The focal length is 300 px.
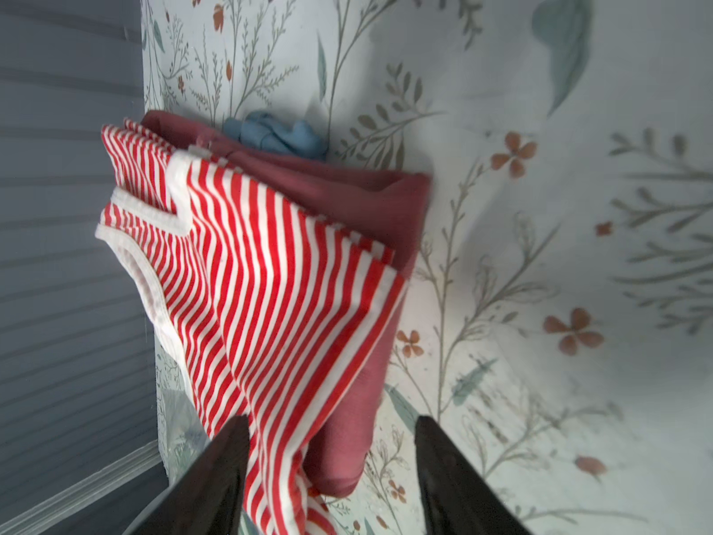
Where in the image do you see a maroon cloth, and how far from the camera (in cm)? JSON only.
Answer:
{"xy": [359, 208], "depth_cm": 11.3}

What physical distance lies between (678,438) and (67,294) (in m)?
0.65

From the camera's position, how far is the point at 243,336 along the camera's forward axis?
154mm

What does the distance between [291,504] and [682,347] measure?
0.13 metres

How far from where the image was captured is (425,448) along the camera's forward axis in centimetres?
8.7

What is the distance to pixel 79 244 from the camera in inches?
16.11

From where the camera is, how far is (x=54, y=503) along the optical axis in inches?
27.20

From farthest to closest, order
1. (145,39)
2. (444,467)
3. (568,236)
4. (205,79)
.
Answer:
1. (145,39)
2. (205,79)
3. (568,236)
4. (444,467)

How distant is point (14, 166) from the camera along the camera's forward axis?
1.030 ft

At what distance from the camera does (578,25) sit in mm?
84

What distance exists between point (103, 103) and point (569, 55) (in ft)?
1.51

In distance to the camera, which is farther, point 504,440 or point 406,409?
point 406,409

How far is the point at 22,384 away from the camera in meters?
0.47

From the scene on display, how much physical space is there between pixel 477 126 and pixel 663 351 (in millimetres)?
80

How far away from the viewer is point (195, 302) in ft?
0.62

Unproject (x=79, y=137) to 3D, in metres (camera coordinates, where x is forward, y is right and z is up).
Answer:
(0.339, -0.339, 0.149)

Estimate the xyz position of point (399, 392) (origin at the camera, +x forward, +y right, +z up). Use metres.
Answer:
(0.155, 0.021, -0.059)

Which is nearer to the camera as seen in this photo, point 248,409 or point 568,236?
point 568,236

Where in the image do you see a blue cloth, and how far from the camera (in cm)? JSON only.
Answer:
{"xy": [276, 131], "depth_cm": 14.5}
